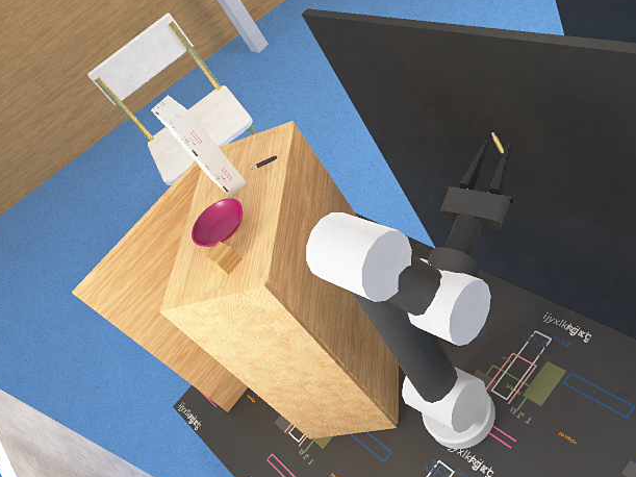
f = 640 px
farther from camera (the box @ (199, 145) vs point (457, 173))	Point (457, 173).
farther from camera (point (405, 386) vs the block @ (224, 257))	Point (405, 386).
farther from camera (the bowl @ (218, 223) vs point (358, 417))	Point (358, 417).
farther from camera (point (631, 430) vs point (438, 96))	Point (438, 96).
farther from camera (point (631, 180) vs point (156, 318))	Point (156, 318).
